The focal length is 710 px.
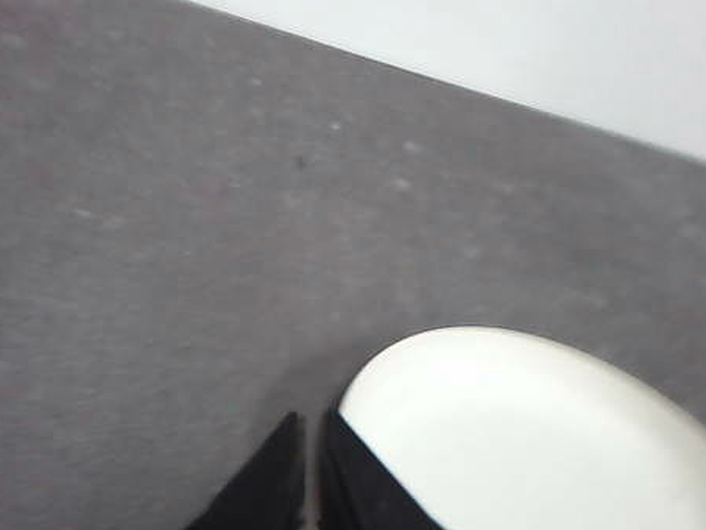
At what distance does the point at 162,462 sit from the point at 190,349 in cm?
6.2

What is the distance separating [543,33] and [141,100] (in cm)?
43.8

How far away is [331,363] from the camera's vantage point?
0.33 meters

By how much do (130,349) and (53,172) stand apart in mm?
140

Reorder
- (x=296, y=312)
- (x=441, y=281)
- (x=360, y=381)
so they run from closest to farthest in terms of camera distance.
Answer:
(x=360, y=381) < (x=296, y=312) < (x=441, y=281)

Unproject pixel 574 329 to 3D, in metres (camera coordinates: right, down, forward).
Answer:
(0.132, 0.039, 0.433)

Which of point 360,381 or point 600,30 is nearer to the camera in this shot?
point 360,381

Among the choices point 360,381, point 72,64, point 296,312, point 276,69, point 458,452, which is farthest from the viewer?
point 276,69

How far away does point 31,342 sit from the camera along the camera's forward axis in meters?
0.28

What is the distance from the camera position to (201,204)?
1.321ft

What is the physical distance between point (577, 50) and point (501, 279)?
1.308 feet

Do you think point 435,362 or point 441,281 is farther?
point 441,281

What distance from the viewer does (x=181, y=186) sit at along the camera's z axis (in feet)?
1.35

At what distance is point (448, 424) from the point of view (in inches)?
12.65

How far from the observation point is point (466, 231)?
0.49 metres

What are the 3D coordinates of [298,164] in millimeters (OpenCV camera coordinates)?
(-38, -70, 487)

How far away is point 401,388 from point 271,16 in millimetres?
506

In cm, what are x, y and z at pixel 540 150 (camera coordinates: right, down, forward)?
(17.5, -10.7, 67.5)

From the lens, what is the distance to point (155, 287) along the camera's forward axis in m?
0.33

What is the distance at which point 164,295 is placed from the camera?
0.33 metres

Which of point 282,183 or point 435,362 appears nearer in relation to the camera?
point 435,362

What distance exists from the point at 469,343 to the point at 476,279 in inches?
4.11

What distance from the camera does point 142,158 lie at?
422 millimetres
